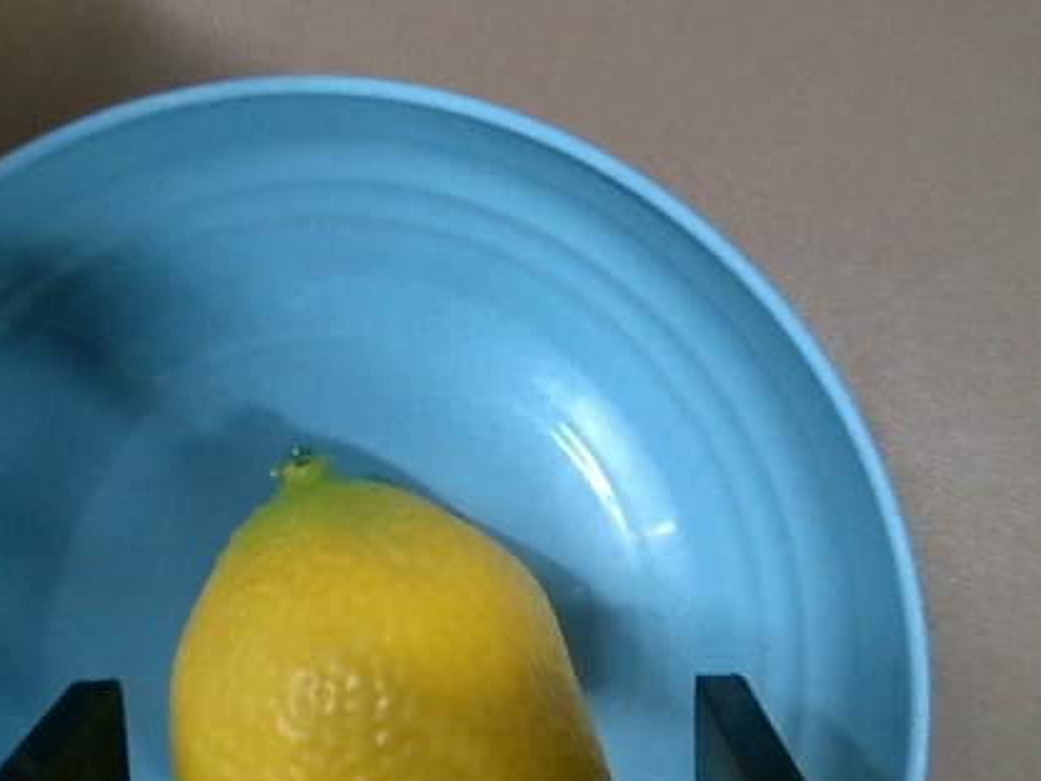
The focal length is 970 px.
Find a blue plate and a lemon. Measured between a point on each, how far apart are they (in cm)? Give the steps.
Blue plate: pixel (424, 236), depth ≈ 16.0 cm
Lemon: pixel (399, 724), depth ≈ 11.5 cm
Difference across the image ≈ 6.3 cm
Depth difference = 16.0 - 11.5 = 4.5 cm
Total distance = √(difference across the image² + depth difference²) = √(6.3² + 4.5²) = 7.7 cm
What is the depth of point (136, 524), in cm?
17.0
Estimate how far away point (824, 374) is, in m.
0.149
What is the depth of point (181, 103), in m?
0.147
